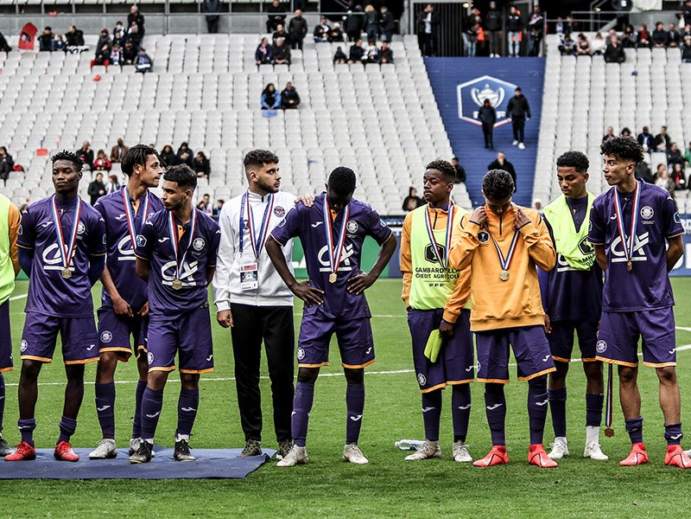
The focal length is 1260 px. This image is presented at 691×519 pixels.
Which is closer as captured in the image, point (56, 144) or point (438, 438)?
point (438, 438)

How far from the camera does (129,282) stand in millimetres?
9324

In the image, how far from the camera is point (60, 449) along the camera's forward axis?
880 cm

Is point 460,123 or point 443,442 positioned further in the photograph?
point 460,123

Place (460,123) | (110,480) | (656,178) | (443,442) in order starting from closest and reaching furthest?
1. (110,480)
2. (443,442)
3. (656,178)
4. (460,123)

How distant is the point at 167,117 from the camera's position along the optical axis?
37667 millimetres

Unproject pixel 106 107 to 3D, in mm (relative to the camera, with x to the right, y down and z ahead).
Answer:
(-7227, -4587, 38140)

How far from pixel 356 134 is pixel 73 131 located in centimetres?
826

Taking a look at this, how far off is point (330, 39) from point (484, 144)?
718 centimetres

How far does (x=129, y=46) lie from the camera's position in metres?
40.1

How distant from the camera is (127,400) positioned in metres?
11.8

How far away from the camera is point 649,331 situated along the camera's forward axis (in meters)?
8.43

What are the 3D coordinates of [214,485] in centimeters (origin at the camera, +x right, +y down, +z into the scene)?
(-82, 141, 786)

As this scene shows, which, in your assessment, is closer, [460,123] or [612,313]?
[612,313]

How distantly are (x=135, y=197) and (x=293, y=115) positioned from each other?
28.5 m

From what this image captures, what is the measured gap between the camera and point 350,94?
127 ft

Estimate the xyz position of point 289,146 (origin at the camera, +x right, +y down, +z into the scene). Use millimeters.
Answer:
(-1600, -3238, 36191)

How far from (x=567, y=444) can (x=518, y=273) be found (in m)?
1.59

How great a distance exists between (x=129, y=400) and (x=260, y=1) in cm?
3317

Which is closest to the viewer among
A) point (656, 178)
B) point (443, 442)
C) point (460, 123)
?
point (443, 442)

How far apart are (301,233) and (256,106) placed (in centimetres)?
2998

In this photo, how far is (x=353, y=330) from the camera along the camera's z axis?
8742 mm

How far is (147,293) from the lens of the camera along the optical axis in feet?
30.6
